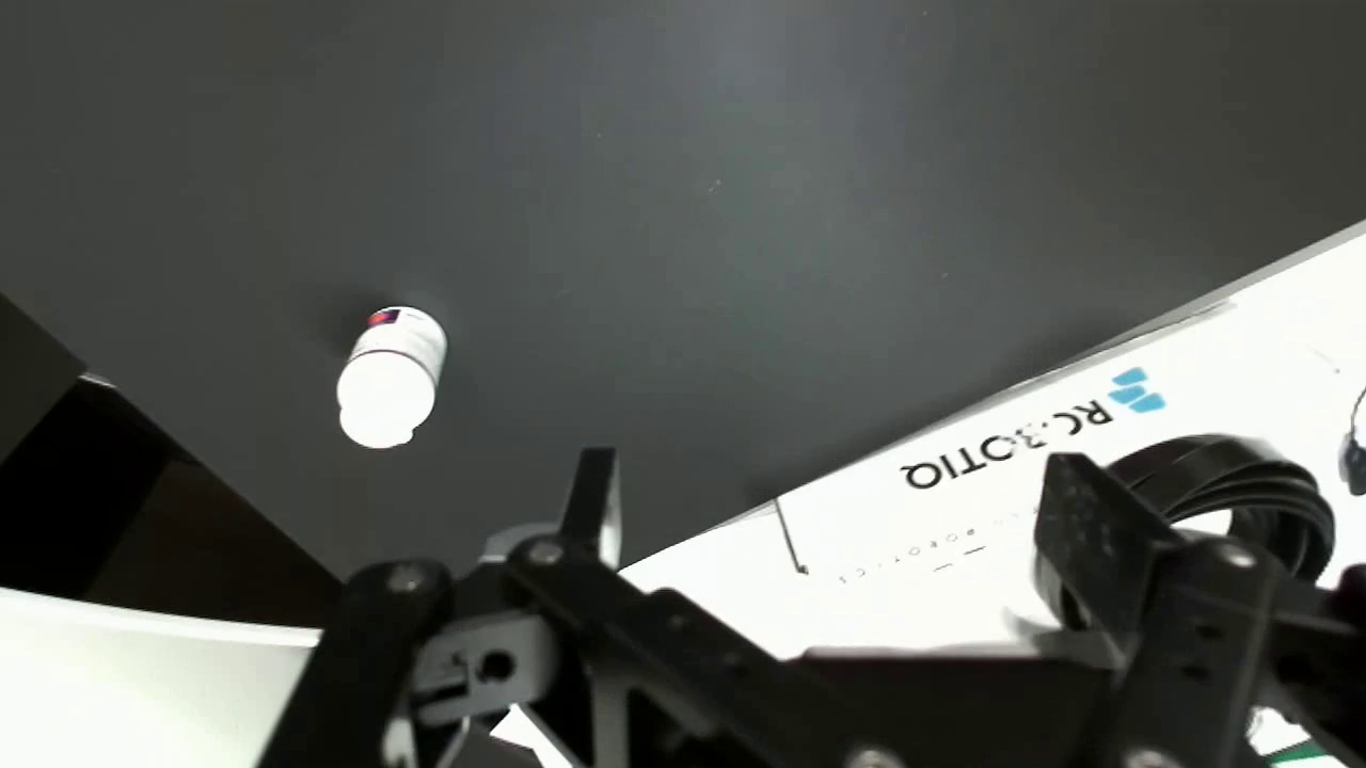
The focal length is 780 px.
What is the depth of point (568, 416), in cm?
60.1
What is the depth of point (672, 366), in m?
0.590
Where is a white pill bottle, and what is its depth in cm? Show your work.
Location: (391, 374)
Edge pixels: (349, 358), (434, 398)
Span in pixels = sqrt((434 - 349)**2 + (398 - 358)**2) = 94 px
True span ~ 5.5 cm
Depth = focal length * true span / span in pixels = 780 * 5.5 / 94 = 45.6 cm
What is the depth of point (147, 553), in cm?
144.2
